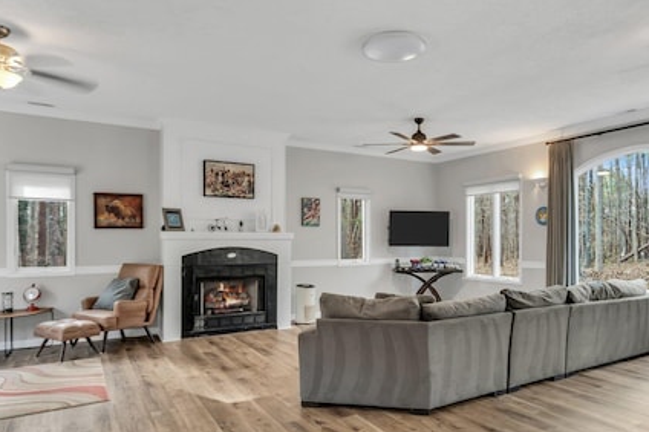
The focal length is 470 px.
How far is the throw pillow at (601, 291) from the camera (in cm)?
478.1
